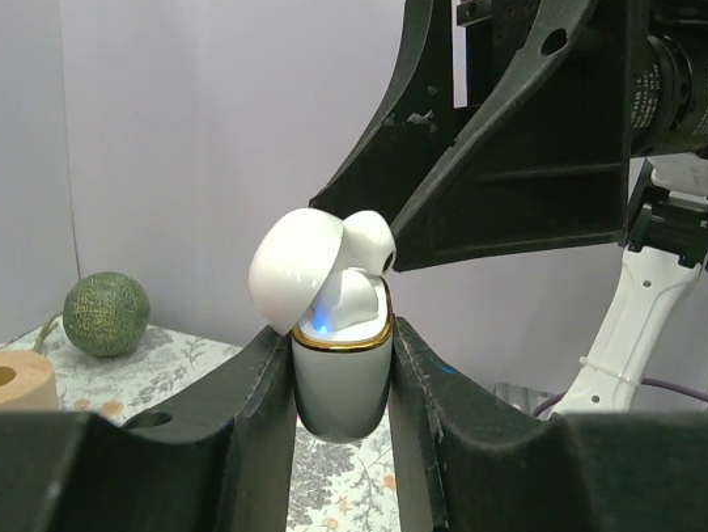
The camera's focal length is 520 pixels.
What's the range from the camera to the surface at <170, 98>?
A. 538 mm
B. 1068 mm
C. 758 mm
C.
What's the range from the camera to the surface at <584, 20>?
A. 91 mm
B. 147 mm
B.
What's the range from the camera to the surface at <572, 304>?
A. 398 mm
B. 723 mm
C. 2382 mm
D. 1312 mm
B.
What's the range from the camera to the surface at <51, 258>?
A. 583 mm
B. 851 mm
B.
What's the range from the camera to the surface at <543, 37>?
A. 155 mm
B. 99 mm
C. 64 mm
A.
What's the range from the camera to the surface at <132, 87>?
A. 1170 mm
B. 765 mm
B.
